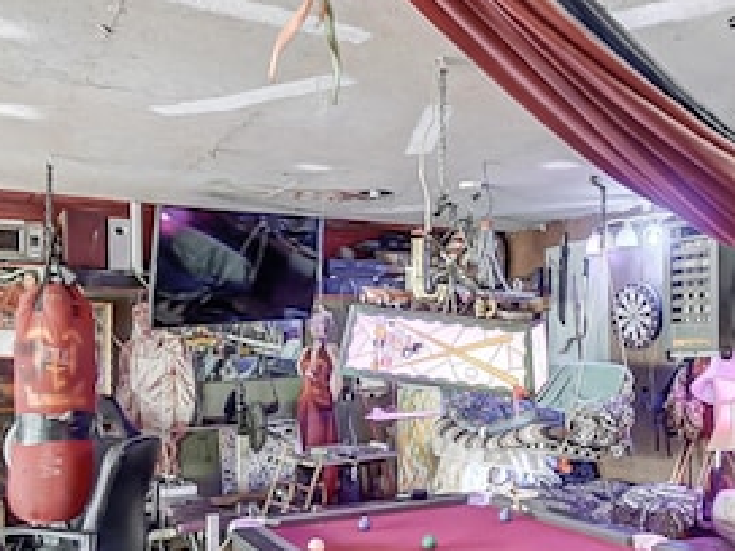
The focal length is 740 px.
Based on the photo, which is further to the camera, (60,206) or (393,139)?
(60,206)

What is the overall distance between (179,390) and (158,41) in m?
3.86

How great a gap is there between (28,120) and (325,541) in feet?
7.62

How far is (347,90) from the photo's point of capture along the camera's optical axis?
121 inches

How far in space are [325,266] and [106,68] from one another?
3707 mm

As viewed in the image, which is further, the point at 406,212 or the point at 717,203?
the point at 406,212

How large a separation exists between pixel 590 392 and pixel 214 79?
355 cm

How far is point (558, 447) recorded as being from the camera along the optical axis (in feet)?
17.5

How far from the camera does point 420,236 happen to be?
3158 mm

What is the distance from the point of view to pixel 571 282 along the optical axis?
6.00 meters

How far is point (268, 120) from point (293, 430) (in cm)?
326

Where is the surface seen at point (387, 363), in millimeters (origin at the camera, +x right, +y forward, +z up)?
(108, 3278, -393)

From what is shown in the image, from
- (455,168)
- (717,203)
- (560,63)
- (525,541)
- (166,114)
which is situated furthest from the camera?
(455,168)

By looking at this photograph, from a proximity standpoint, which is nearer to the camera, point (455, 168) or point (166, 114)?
point (166, 114)

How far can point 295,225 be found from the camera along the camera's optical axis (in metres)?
6.27

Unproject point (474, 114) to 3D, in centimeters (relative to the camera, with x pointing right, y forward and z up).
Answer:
(50, 334, 70)

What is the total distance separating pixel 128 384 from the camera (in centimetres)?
601

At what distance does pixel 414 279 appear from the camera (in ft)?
10.2

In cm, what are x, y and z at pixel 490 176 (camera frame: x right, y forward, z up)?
(78, 459, 59)

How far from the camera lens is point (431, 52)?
2.64 m

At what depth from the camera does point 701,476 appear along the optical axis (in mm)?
4645

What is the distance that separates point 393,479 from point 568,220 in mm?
2799

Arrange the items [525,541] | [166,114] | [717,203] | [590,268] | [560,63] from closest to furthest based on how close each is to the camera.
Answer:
[560,63] → [717,203] → [525,541] → [166,114] → [590,268]
